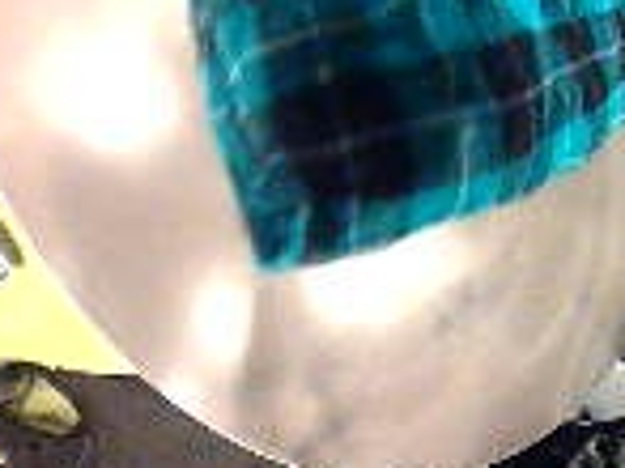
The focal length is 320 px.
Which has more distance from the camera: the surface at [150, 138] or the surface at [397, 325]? surface at [397, 325]
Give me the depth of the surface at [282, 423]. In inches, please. 7.4
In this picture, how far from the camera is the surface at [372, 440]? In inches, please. 8.4
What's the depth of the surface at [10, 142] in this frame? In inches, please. 3.7
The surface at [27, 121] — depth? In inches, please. 3.7
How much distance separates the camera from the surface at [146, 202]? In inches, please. 4.8
